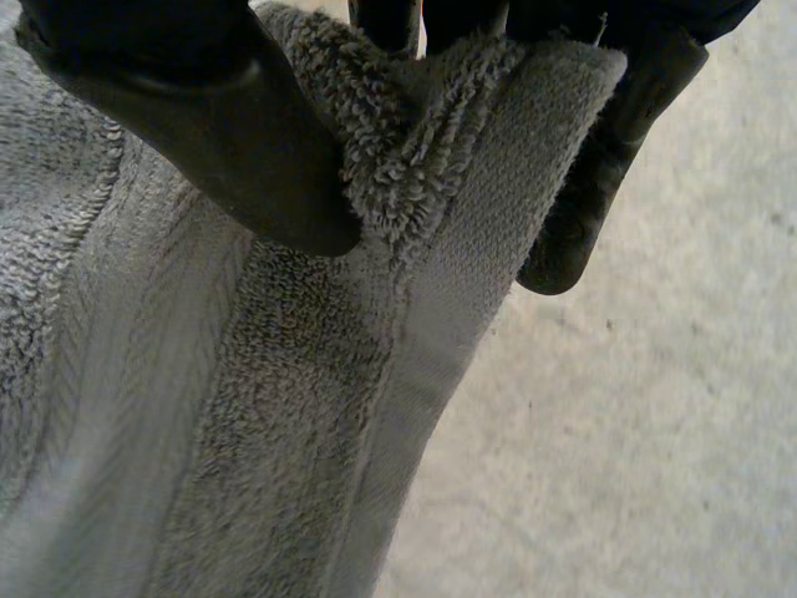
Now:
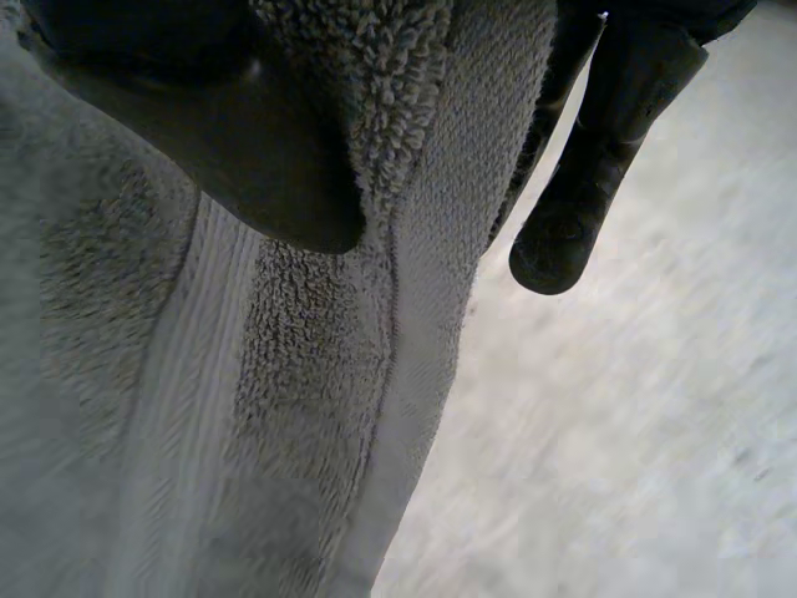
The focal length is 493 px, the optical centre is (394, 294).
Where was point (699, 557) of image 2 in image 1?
[725, 292]
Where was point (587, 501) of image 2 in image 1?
[636, 259]
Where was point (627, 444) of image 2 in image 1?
[674, 213]
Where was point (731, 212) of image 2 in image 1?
out of view
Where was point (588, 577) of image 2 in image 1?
[634, 311]
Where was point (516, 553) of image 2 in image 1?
[578, 299]
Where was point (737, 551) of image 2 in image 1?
[758, 285]
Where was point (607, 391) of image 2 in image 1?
[659, 171]
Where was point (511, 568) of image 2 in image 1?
[574, 309]
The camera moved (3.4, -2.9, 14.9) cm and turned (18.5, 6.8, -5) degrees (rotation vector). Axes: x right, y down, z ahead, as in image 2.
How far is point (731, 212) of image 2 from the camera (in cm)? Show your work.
In image 1: out of view, so can't triangulate
Depth by eye ~ 73.2 cm
